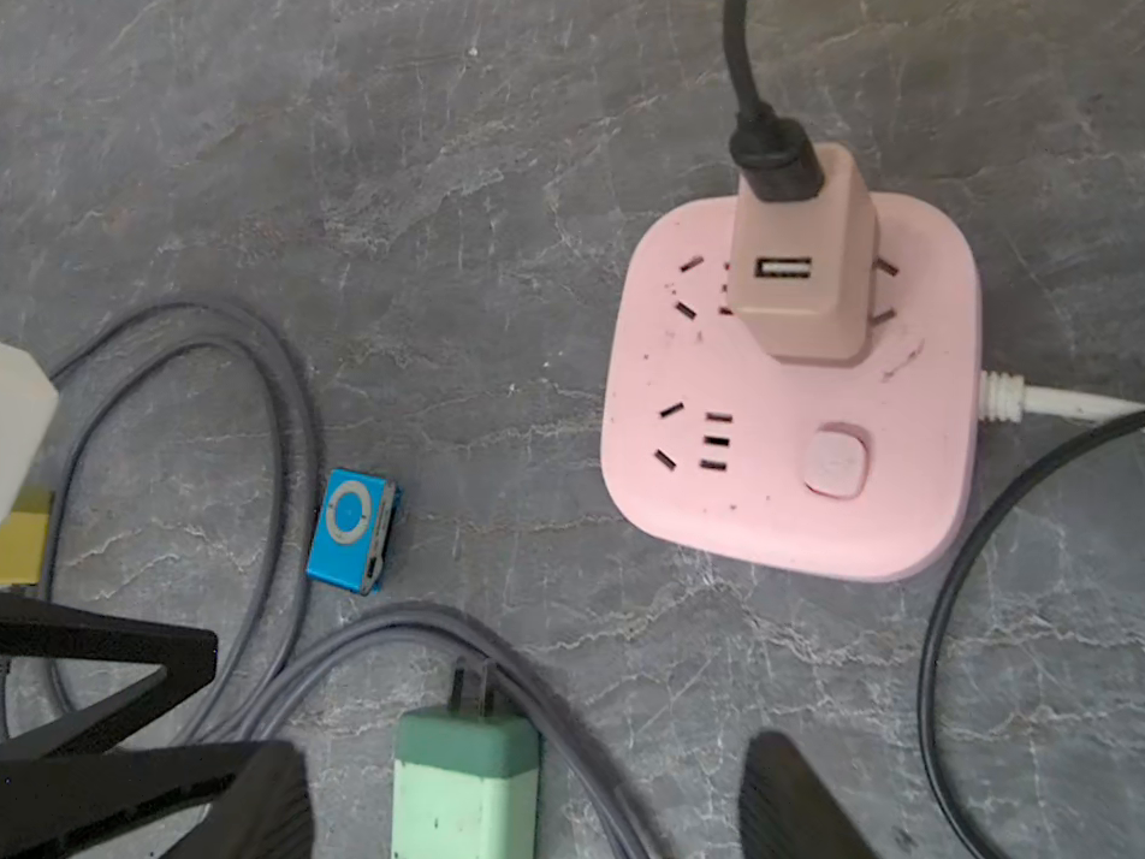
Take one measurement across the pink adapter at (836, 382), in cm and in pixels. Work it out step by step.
Real size ≈ 9.7 cm
Edges: (611, 362), (977, 396)
Apparent size = √((977 − 611)² + (396 − 362)²) = 368 px
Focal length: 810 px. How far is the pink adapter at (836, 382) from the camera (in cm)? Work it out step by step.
Depth = focal length × real size / apparent size = 810 × 9.7 / 368 = 21.4 cm
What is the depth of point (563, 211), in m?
0.312
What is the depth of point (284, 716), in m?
0.314
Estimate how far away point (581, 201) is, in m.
0.308
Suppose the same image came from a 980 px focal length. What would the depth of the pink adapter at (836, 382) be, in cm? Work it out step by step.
Depth = focal length × real size / apparent size = 980 × 9.7 / 368 = 25.8 cm
